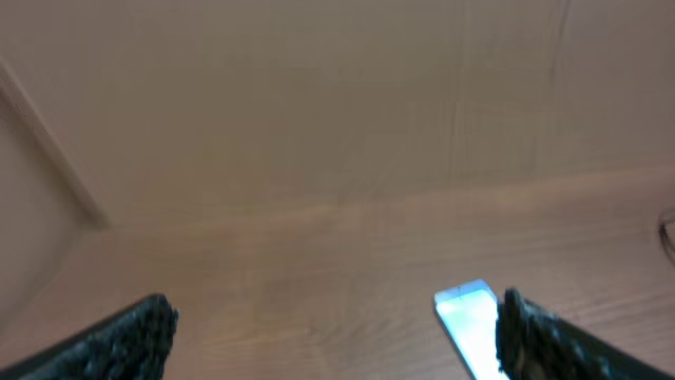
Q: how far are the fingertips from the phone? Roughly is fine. roughly 39 cm
